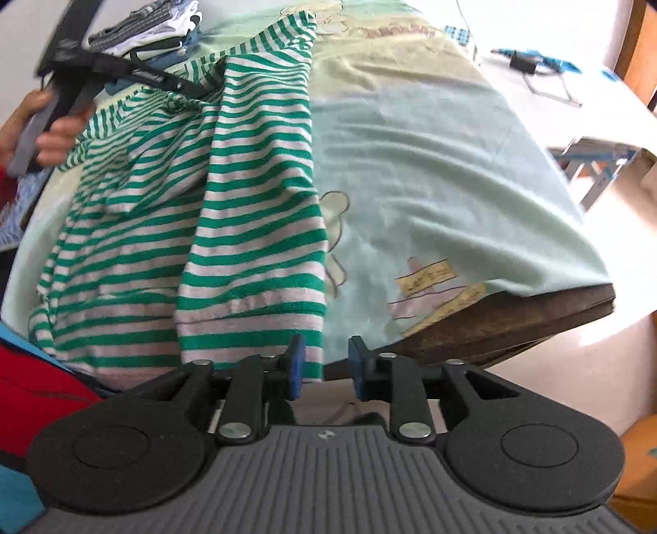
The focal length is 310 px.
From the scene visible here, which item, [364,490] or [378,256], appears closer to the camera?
[364,490]

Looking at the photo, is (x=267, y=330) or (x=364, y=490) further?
(x=267, y=330)

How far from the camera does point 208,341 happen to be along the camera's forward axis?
0.181 m

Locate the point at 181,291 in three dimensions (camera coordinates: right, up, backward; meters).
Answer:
(-0.101, -0.015, -0.191)

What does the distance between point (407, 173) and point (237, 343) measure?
0.189 meters

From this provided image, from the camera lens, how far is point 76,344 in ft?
0.662

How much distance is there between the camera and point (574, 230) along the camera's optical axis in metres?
0.202

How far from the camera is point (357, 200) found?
241 millimetres

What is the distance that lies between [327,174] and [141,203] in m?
0.182

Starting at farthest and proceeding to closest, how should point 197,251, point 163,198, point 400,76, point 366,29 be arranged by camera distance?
1. point 366,29
2. point 400,76
3. point 163,198
4. point 197,251

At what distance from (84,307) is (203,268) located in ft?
0.462

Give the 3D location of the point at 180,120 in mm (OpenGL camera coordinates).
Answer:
(-172, 170, -293)

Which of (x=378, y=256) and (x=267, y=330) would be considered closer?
(x=267, y=330)

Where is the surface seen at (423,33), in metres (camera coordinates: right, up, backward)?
(0.150, 0.382, -0.373)

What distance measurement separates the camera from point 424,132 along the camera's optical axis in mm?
268

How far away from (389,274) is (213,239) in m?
0.132

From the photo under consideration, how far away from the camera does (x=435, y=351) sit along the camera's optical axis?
18.3 cm

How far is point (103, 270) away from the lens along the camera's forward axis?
0.237 m

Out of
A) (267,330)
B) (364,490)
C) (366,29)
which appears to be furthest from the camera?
(366,29)

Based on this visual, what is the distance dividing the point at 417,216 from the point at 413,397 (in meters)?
0.179

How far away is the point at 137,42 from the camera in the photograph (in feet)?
1.258

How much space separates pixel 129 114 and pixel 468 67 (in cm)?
53.0

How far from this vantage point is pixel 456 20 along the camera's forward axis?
22.28 inches
